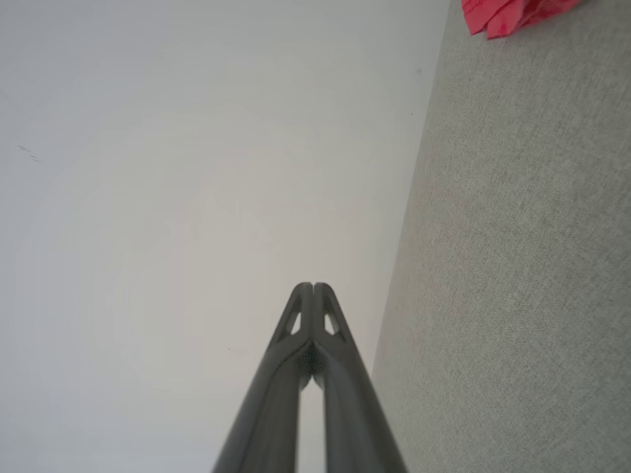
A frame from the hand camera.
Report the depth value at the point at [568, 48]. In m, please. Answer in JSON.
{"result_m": 0.148}
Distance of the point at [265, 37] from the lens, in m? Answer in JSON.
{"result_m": 0.485}
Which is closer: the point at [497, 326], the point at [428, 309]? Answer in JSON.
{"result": "point at [497, 326]"}
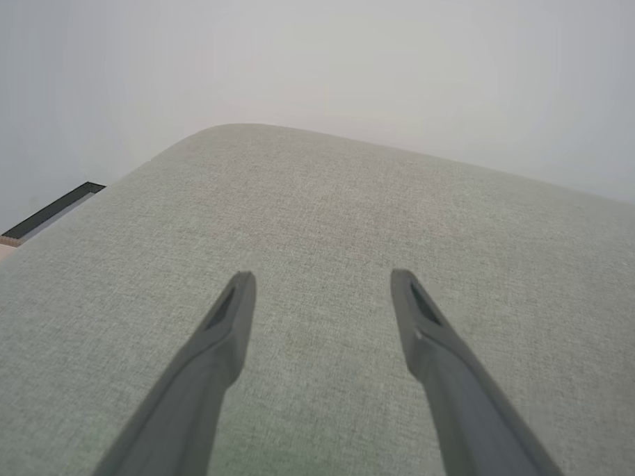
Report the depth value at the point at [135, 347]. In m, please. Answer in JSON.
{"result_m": 0.190}
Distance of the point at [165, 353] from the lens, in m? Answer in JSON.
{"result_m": 0.187}
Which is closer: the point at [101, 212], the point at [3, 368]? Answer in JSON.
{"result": "point at [3, 368]"}
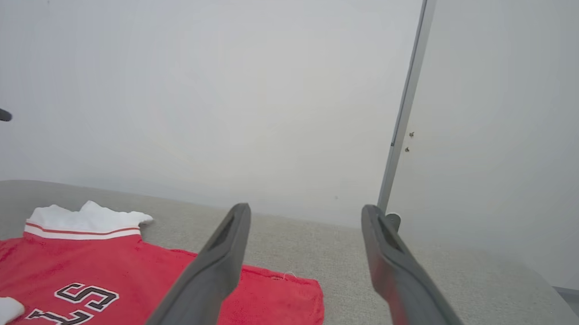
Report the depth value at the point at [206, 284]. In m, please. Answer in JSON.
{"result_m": 0.079}
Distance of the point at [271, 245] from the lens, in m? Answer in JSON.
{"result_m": 0.421}
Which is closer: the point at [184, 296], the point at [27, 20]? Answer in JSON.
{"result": "point at [184, 296]"}
